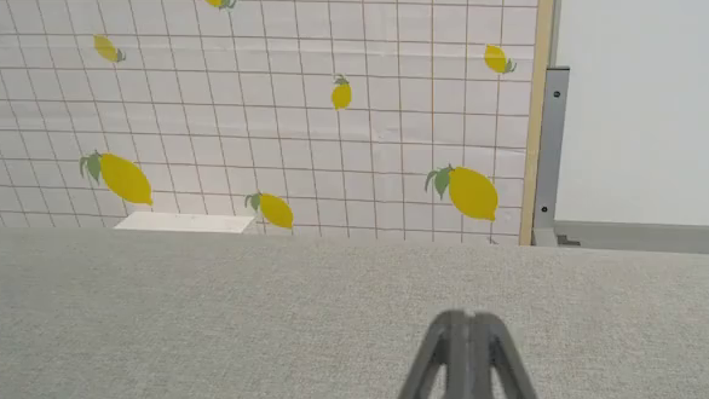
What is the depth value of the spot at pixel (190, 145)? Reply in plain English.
101.6 cm.

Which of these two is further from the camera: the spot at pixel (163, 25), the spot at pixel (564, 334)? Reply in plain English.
The spot at pixel (163, 25) is further.

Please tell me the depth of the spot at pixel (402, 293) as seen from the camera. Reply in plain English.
Looks like 38.8 cm.

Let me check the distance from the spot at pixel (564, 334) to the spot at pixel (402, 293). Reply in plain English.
It comes to 10.8 cm.

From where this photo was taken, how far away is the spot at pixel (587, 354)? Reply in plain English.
Roughly 31.3 cm.

